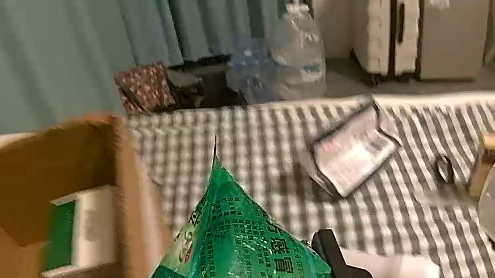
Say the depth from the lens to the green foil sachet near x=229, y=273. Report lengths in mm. 75 mm
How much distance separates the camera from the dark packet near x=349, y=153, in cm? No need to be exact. 39 cm
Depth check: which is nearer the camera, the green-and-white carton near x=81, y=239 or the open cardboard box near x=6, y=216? the green-and-white carton
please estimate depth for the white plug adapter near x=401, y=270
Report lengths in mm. 268 mm
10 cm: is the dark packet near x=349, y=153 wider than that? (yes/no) no
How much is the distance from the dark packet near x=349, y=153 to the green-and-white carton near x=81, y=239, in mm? 291 mm
